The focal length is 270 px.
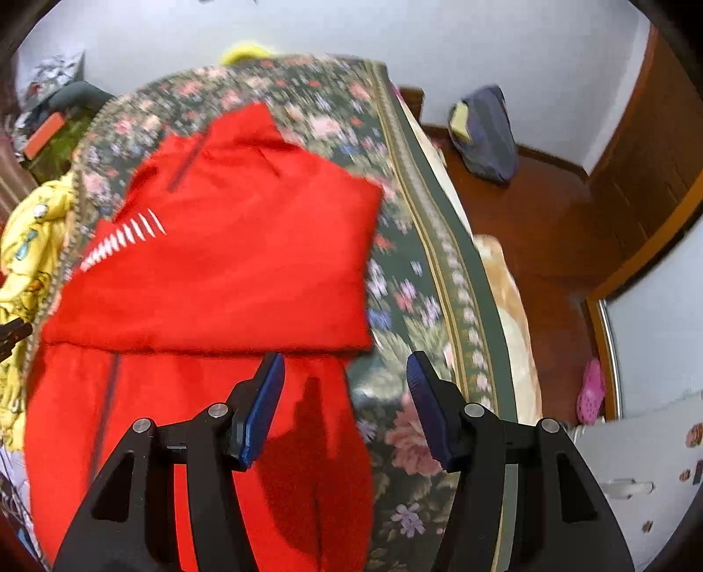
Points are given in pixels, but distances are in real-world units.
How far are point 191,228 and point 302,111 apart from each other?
284 millimetres

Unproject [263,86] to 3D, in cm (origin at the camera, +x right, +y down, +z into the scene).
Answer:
(-14.0, -35.8, 36.1)

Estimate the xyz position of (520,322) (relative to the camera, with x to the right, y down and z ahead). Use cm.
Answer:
(17.8, 3.1, 22.8)

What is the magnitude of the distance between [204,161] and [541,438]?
0.391 meters

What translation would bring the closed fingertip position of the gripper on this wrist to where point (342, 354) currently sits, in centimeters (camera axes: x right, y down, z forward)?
(-0.2, 0.6, 4.8)

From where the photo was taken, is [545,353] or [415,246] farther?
[545,353]

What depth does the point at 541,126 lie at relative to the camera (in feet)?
3.350

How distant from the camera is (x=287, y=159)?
323 mm

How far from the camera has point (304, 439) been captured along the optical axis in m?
0.142

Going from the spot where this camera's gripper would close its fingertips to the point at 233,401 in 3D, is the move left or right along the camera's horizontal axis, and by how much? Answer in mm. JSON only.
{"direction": "left", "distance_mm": 37}

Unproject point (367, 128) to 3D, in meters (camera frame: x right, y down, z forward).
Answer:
(0.039, -0.262, 0.380)

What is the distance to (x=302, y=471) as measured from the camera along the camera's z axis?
132 millimetres

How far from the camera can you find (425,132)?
122.0cm

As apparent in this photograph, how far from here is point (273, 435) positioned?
142mm

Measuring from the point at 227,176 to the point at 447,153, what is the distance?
1251 millimetres

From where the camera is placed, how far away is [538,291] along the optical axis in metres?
0.813

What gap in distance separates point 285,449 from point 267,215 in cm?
19.2

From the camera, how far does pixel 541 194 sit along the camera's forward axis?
1075mm

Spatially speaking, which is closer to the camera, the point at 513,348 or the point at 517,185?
the point at 513,348

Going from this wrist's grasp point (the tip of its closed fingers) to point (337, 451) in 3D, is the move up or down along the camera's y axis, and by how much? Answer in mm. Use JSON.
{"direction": "down", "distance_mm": 58}

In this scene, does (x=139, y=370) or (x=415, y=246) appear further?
(x=415, y=246)

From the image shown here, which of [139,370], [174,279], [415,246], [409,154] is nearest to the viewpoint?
[139,370]

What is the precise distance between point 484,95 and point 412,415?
4.380 ft

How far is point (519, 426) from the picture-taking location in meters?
0.065

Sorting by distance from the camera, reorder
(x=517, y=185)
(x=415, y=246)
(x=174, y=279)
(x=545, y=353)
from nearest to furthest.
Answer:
(x=174, y=279)
(x=415, y=246)
(x=545, y=353)
(x=517, y=185)

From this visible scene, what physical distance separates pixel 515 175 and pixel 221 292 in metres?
1.499

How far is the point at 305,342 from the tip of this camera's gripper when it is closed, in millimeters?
46
